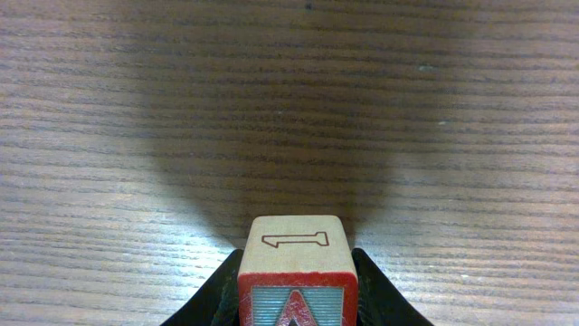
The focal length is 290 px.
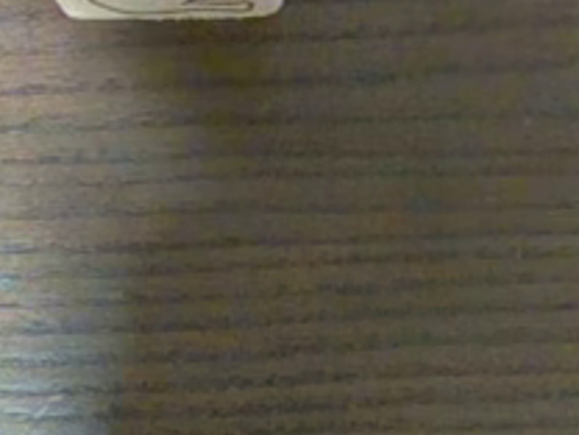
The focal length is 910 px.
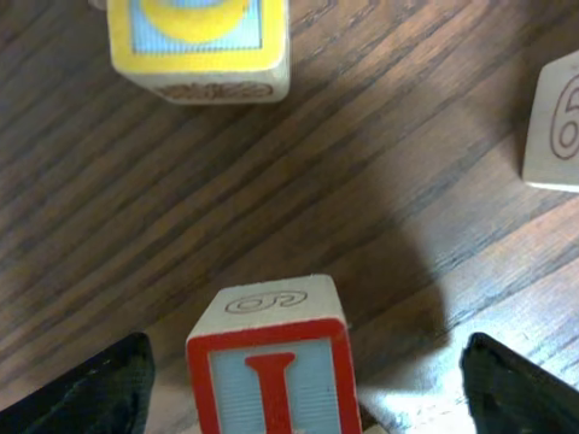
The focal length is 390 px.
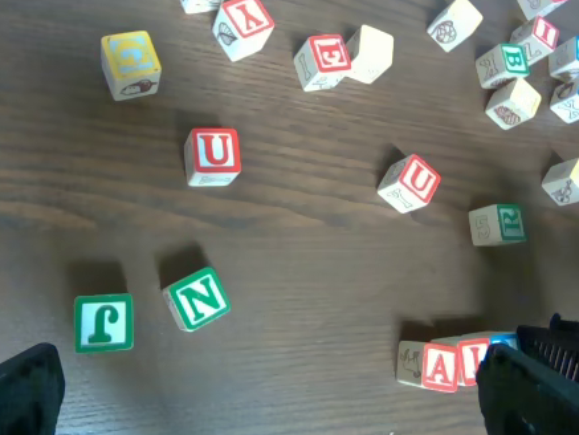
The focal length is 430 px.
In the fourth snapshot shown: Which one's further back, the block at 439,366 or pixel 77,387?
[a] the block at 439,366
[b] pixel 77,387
[a]

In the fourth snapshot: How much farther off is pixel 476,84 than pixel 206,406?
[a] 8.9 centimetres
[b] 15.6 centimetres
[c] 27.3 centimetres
[b]

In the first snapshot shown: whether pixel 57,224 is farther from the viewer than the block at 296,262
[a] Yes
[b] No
[a]

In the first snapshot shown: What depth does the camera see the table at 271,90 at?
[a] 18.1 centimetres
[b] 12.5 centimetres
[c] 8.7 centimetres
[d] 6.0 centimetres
[c]

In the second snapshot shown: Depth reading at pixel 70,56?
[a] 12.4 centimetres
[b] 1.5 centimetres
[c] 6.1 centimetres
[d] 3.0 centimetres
[a]

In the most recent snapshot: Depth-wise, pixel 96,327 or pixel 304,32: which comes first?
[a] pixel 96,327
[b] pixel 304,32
[a]

